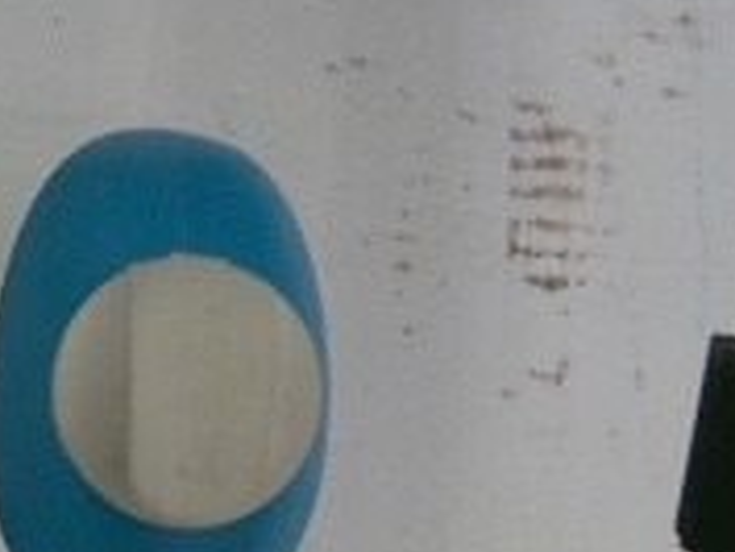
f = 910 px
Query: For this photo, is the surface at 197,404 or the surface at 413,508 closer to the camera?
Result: The surface at 197,404 is nearer.
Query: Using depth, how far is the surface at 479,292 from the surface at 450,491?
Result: roughly 0.070 m
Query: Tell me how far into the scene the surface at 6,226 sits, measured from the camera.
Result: About 0.282 m from the camera.
